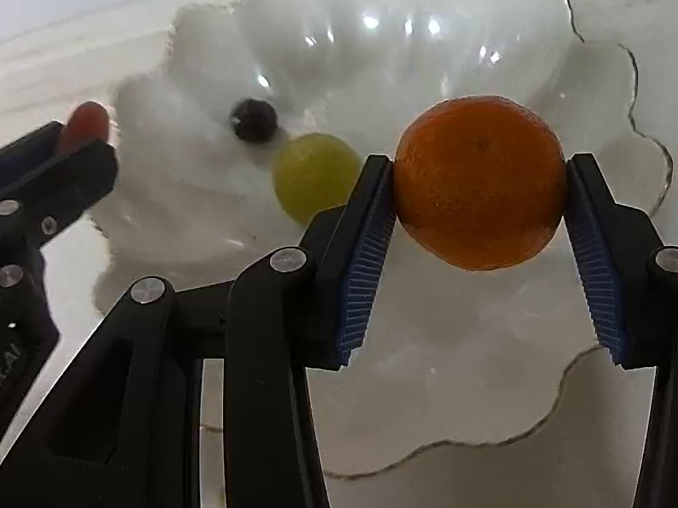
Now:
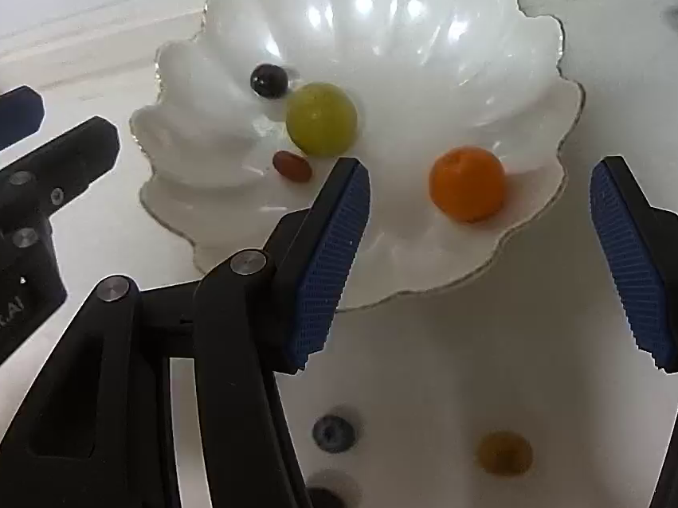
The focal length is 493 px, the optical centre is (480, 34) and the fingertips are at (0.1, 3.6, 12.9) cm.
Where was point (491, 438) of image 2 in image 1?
out of view
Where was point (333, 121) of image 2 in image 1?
[331, 181]
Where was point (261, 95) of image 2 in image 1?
[244, 139]
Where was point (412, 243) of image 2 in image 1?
[449, 356]
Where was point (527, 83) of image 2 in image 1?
[588, 130]
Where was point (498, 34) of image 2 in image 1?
[545, 59]
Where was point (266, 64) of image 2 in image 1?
[249, 100]
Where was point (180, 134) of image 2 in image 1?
[144, 194]
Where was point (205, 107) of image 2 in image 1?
[174, 155]
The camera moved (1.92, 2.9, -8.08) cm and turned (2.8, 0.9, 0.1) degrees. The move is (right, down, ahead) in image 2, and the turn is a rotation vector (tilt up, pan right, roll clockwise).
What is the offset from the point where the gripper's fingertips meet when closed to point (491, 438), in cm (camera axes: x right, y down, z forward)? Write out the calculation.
Match in image 1: out of view, so can't triangulate
Estimated depth ≈ 17.9 cm
Right of the camera ≈ 0.6 cm
Down from the camera ≈ 19.6 cm
Offset = (right, down, depth) − fingertips = (0.6, 19.6, 17.9) − (0.1, 3.6, 12.9) = (0.5, 16.0, 5.0) cm
Would closing now pinch that exact spot? no
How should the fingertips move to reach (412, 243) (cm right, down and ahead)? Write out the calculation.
Match in image 1: (449, 356)
Lens distortion: too large to triangulate
Estimated depth ≈ 26.5 cm
Right of the camera ≈ -3.9 cm
Down from the camera ≈ 12.1 cm
Offset = (right, down, depth) − fingertips = (-3.9, 12.1, 26.5) − (0.1, 3.6, 12.9) = (-4.0, 8.5, 13.6) cm
Would closing now pinch that exact spot? no
